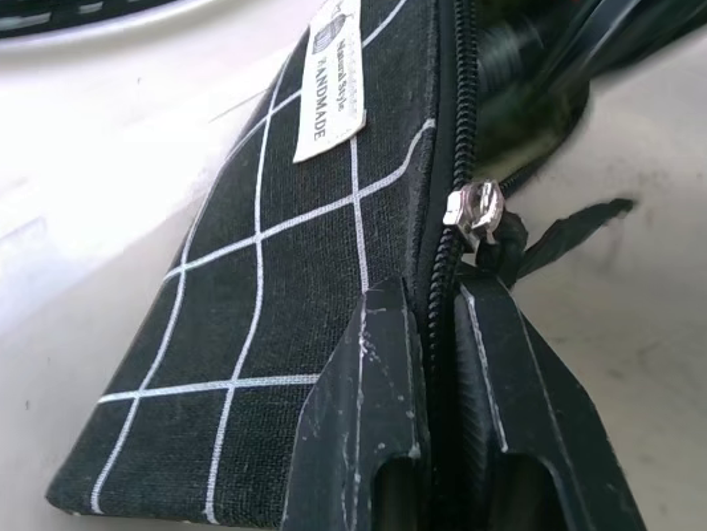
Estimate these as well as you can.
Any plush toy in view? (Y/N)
N
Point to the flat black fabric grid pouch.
(285, 288)
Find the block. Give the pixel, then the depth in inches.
no block in this image
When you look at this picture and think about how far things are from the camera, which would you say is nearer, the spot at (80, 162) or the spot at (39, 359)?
spot at (39, 359)
